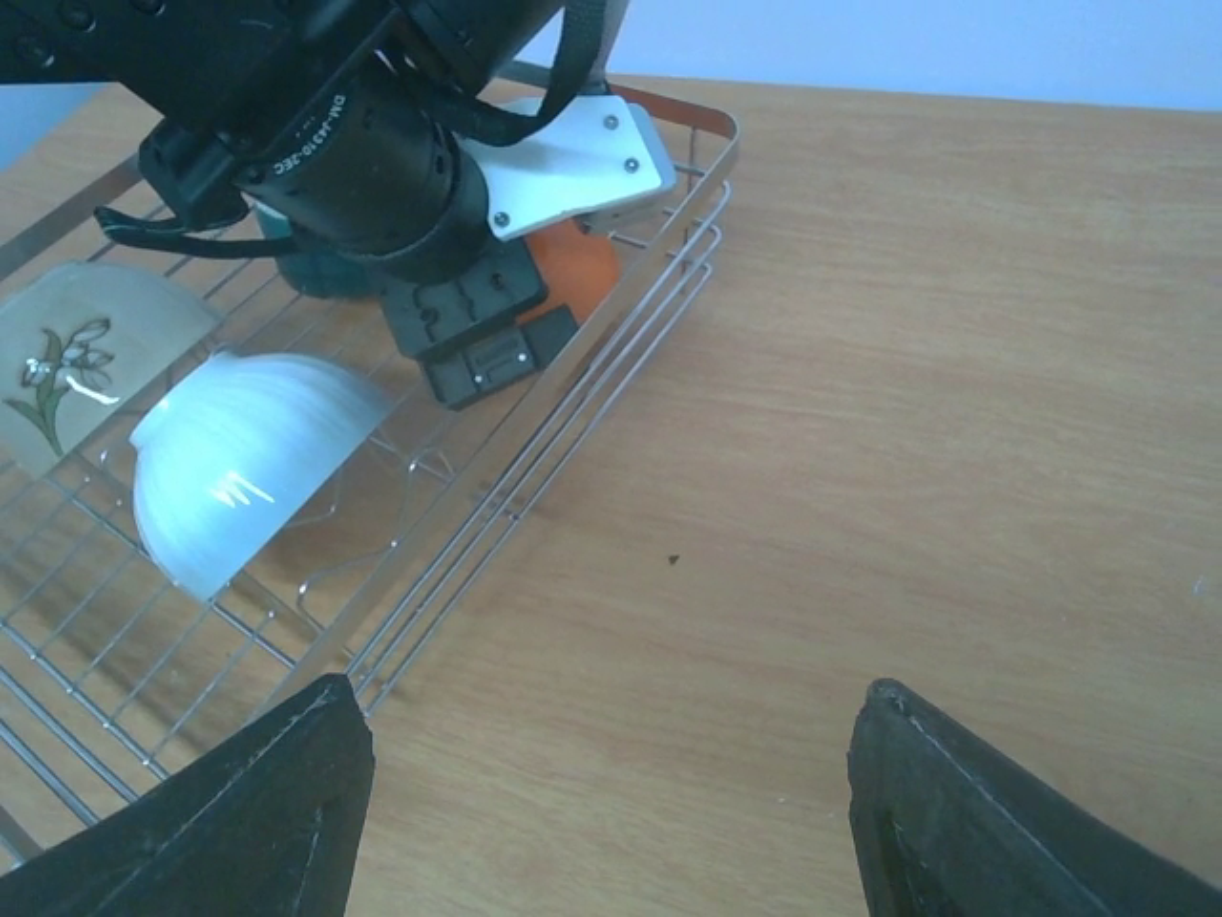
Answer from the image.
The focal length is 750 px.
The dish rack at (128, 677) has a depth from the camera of 36.1 centimeters.
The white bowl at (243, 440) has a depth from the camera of 27.7 centimeters.
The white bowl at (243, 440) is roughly 9.4 centimeters across.
